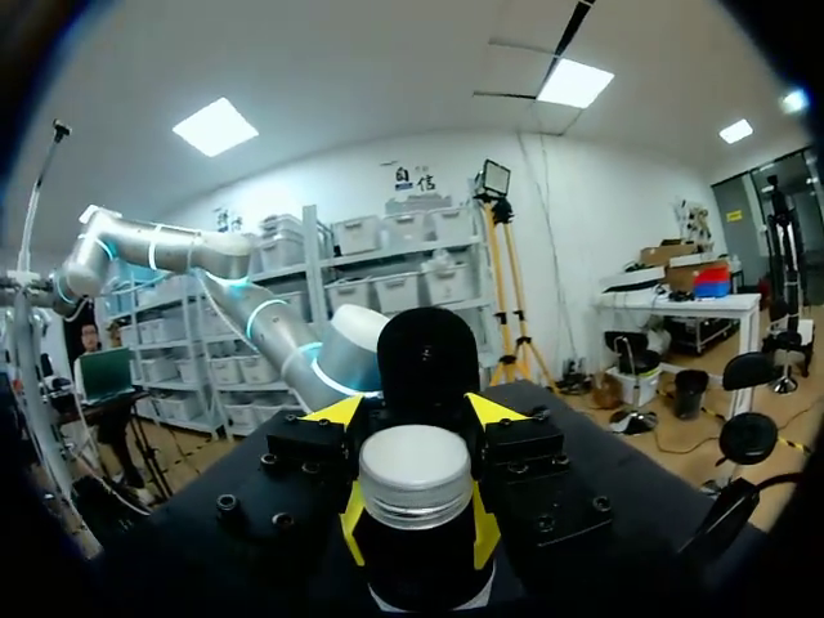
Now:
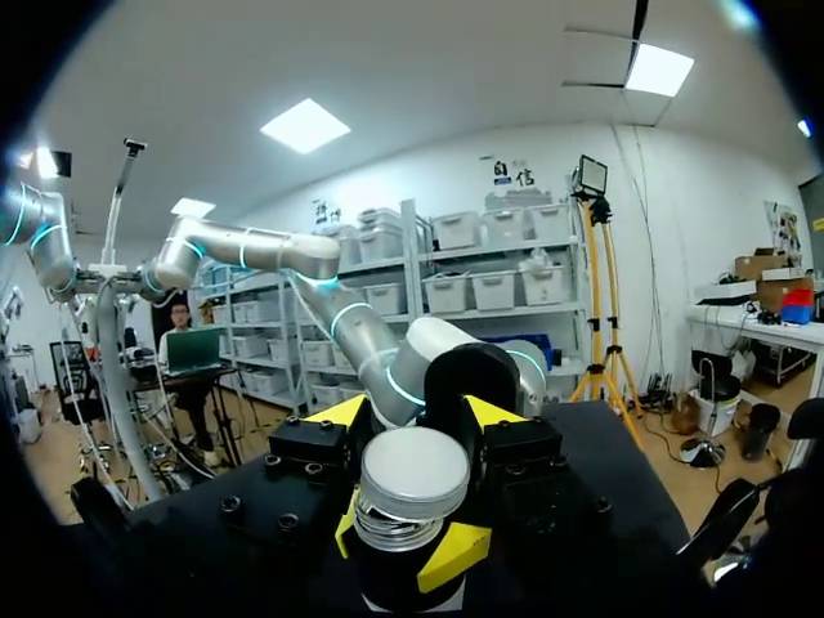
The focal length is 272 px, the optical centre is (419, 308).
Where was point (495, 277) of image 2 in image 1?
[397, 279]
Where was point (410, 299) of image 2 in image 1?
[313, 306]
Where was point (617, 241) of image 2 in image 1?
[518, 240]
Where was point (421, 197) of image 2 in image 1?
[322, 203]
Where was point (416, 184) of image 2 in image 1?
[317, 190]
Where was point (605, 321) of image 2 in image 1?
[512, 314]
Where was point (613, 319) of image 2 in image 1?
[519, 312]
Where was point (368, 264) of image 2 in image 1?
[270, 273]
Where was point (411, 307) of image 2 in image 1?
[315, 314]
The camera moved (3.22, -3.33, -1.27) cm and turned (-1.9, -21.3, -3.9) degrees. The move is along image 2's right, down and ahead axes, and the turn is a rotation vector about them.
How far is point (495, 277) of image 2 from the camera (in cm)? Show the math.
Same point in image 1: (397, 279)
Lens distortion: small
Without the rotation = (397, 279) rotated by (1.9, 21.3, 3.9) degrees = (503, 270)
Parallax in x = 503 - 495 = 8 px, too small to triangulate
Depth by eye ≈ 161.8 cm
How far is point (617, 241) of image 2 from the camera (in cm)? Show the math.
Same point in image 1: (518, 240)
Lens distortion: too large to triangulate
Depth by eye ≈ 172.5 cm
